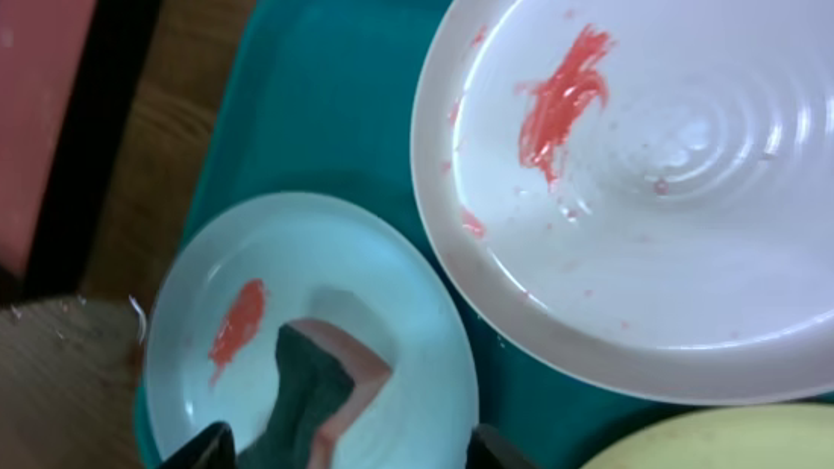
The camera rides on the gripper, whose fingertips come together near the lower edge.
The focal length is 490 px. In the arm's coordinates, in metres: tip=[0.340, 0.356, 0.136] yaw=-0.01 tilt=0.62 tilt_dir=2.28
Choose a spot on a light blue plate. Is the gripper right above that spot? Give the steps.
Light blue plate: at (369, 280)
Spot straight below the gripper: (476, 358)
Offset right in the image: about -0.053 m
Offset up in the image: about 0.033 m
Image right, in the arm's axes = (cos(yaw), sin(yaw)) = (cos(-0.01), sin(-0.01)) = (1.000, -0.010)
Image up, in the arm's axes = (-sin(yaw), cos(yaw)) = (0.010, 1.000)
Move = offset right * image right + offset up * image up = -0.053 * (1.000, -0.010) + 0.033 * (0.010, 1.000) = (-0.053, 0.034) m
Target = tip + move = (0.340, 0.356) + (-0.053, 0.034) = (0.287, 0.390) m
Distance to move = sqrt((-0.053)^2 + 0.034^2) = 0.063 m
Lined up (within 0.02 m)? 0.063 >= 0.02, so no
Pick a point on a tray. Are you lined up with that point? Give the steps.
Tray: at (325, 105)
Spot straight below the gripper: (476, 358)
Offset right in the image: about -0.080 m
Offset up in the image: about 0.124 m
Image right, in the arm's axes = (cos(yaw), sin(yaw)) = (cos(-0.01), sin(-0.01)) = (1.000, -0.010)
Image up, in the arm's axes = (-sin(yaw), cos(yaw)) = (0.010, 1.000)
Move = offset right * image right + offset up * image up = -0.080 * (1.000, -0.010) + 0.124 * (0.010, 1.000) = (-0.079, 0.125) m
Target = tip + move = (0.340, 0.356) + (-0.079, 0.125) = (0.261, 0.481) m
Distance to move = sqrt((-0.079)^2 + 0.125^2) = 0.148 m
Lined up (within 0.02 m)? 0.148 >= 0.02, so no
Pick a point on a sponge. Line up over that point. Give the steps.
Sponge: at (310, 424)
Spot straight below the gripper: (476, 358)
Offset right in the image: about -0.073 m
Offset up in the image: about -0.034 m
Image right, in the arm's axes = (cos(yaw), sin(yaw)) = (cos(-0.01), sin(-0.01)) = (1.000, -0.010)
Image up, in the arm's axes = (-sin(yaw), cos(yaw)) = (0.010, 1.000)
Move = offset right * image right + offset up * image up = -0.073 * (1.000, -0.010) + (-0.034) * (0.010, 1.000) = (-0.073, -0.033) m
Target = tip + move = (0.340, 0.356) + (-0.073, -0.033) = (0.267, 0.323) m
Distance to move = sqrt((-0.073)^2 + (-0.033)^2) = 0.080 m
Lined up before moving (within 0.02 m)? 0.080 >= 0.02, so no
